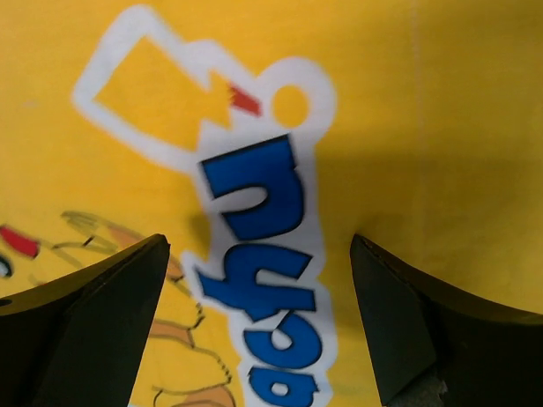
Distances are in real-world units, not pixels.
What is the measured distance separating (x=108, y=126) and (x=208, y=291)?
99 mm

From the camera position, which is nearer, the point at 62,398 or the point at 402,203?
the point at 62,398

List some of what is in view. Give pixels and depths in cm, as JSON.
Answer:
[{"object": "blue lettering", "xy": [265, 255], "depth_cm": 16.5}]

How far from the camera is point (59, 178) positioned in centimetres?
18.6

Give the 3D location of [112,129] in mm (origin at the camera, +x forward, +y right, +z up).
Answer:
(159, -73, 34)

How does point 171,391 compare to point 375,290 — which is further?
point 171,391

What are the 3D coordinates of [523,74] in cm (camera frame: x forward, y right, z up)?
(10.0, 7.4, 3.8)

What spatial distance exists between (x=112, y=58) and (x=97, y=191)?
72mm

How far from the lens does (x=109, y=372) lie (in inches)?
3.86

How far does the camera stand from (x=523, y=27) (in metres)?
0.095

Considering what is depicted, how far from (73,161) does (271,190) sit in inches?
4.21

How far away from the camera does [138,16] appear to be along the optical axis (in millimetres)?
129

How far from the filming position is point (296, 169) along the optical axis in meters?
0.138

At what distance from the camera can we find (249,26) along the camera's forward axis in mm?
118

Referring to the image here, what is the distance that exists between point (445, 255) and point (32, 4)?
19.6 cm

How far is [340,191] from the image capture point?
0.137 meters

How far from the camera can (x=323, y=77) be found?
0.118 m

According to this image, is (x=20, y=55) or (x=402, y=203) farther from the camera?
(x=20, y=55)
